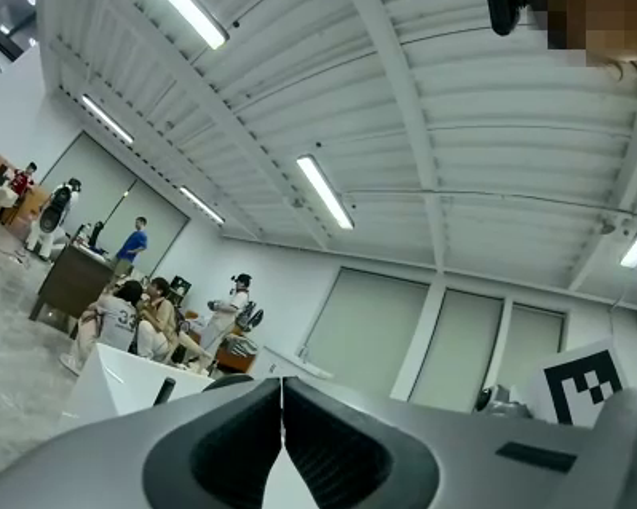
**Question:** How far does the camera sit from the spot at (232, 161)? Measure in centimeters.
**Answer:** Roughly 352.6 cm.

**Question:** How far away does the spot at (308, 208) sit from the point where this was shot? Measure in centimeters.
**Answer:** Estimated at 383.2 cm.

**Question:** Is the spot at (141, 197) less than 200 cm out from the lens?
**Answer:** no

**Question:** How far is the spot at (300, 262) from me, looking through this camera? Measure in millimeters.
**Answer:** 4764 mm from the camera.

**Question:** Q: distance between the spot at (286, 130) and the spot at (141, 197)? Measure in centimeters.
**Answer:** About 364.0 cm.

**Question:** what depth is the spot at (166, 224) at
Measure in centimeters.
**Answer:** Somewhere near 453.6 cm.

